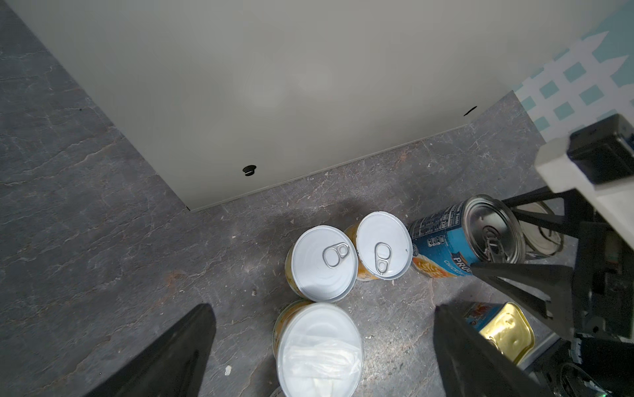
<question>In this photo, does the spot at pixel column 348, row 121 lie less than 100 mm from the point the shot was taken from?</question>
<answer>Nope</answer>
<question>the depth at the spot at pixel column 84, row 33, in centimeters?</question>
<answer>8.5 cm</answer>
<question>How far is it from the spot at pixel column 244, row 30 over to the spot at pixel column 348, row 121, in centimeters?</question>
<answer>14.5 cm</answer>
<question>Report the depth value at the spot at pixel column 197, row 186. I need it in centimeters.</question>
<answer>22.5 cm</answer>
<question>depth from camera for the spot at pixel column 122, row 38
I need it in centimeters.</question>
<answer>9.1 cm</answer>
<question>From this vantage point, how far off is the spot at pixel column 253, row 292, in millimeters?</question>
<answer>265 mm</answer>
